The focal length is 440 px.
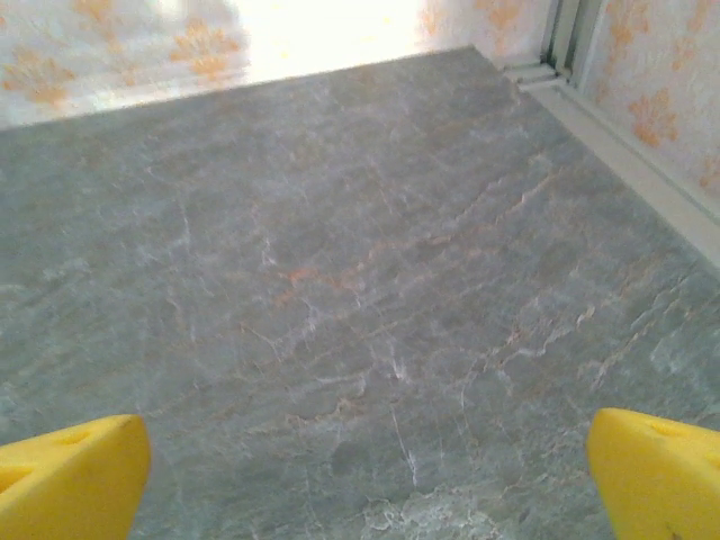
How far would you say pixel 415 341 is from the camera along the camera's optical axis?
208mm

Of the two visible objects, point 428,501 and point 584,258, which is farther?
point 584,258

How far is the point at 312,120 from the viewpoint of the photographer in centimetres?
36.0

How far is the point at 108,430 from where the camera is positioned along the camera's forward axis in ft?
0.268

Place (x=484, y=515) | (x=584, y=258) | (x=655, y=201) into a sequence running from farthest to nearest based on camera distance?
(x=655, y=201) > (x=584, y=258) > (x=484, y=515)

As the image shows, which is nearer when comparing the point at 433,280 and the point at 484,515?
the point at 484,515

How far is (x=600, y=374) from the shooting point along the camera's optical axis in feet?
0.621

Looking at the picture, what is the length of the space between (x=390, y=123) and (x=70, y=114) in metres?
0.301

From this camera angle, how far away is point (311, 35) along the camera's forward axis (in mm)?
404

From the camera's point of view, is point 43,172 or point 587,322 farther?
point 43,172

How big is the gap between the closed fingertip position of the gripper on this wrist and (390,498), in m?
0.086

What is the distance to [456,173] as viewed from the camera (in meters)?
0.296

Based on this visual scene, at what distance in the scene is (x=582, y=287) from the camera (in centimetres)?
22.2

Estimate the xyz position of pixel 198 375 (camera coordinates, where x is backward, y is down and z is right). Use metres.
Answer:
(-0.205, 0.051, -0.078)

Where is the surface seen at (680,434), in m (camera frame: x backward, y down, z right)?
(-0.077, 0.030, 0.056)

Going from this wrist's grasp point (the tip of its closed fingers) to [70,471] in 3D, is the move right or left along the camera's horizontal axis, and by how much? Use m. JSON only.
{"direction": "left", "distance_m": 0.048}

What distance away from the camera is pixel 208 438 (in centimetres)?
18.4

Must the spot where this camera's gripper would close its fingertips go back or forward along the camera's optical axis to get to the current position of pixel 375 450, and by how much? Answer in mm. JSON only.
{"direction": "forward", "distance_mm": 82}

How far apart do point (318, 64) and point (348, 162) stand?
165 mm

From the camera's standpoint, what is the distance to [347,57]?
424mm

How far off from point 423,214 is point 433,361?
103mm

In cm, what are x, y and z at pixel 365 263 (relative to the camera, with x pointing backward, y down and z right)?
(-24.5, -0.1, 0.0)

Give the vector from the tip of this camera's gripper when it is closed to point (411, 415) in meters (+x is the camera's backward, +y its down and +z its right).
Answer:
(-0.091, 0.027, 0.019)

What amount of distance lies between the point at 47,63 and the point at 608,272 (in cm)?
46.0

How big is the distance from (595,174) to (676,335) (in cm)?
12.4

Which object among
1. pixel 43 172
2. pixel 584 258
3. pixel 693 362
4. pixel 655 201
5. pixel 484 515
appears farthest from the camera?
pixel 43 172
